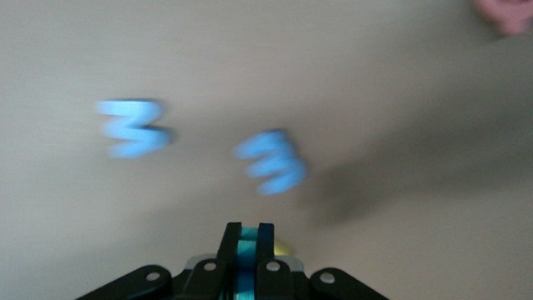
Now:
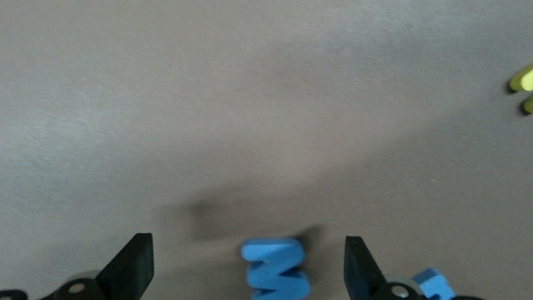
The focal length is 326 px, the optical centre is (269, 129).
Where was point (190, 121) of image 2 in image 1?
out of view
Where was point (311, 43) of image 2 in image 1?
out of view
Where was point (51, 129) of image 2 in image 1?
out of view
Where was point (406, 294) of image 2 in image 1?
on the gripper
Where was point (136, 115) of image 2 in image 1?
out of view
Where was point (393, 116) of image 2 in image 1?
out of view
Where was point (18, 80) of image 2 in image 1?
out of view
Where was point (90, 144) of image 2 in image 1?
out of view
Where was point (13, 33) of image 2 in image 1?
out of view
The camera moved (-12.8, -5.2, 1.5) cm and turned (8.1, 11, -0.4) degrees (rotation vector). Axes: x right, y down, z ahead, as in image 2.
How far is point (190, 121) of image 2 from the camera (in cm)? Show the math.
In image 1: out of view, so can't triangulate
Estimated depth ≈ 16.6 cm
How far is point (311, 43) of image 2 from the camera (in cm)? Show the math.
In image 1: out of view, so can't triangulate
Estimated depth ≈ 16.5 cm
